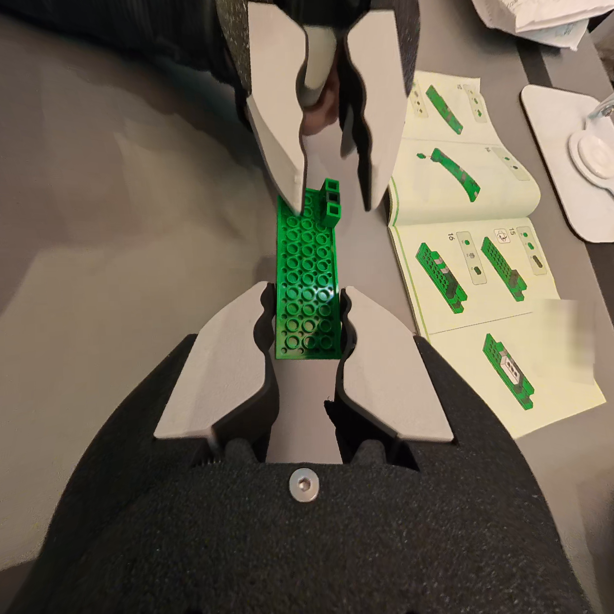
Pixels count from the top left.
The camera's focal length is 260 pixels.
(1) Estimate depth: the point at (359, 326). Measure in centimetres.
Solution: approximately 9.7 centimetres
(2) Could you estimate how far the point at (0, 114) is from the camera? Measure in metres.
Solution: approximately 0.177 metres
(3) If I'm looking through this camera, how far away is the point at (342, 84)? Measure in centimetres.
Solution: approximately 14.0 centimetres
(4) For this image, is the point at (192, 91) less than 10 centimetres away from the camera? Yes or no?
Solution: no
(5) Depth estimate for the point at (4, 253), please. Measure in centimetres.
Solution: approximately 15.9 centimetres
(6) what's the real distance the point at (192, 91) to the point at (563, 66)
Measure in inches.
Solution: approximately 21.1 inches
